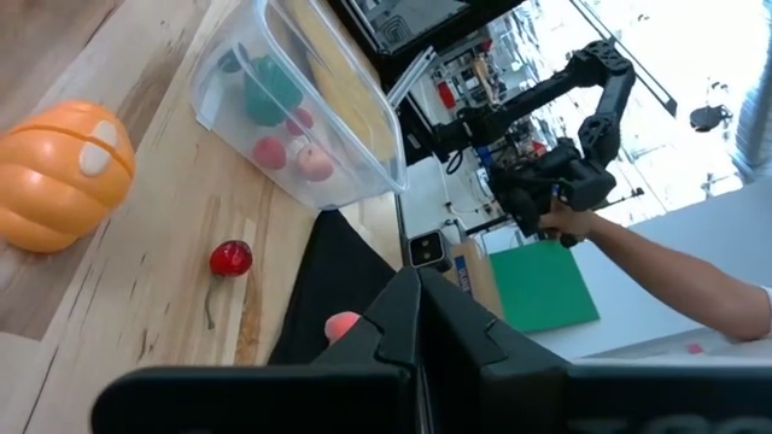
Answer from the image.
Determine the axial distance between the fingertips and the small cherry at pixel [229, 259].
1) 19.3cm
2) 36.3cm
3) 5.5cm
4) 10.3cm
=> 4
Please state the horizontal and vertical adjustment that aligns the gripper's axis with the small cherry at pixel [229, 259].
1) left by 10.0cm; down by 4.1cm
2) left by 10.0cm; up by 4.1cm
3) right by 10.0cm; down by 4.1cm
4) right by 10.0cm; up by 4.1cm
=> 1
